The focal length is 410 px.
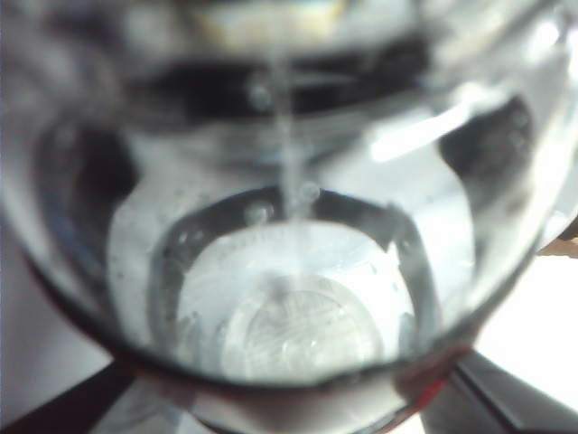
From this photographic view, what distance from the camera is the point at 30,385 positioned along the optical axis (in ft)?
0.653

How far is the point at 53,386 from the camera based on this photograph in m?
0.196

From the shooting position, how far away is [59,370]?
202 mm
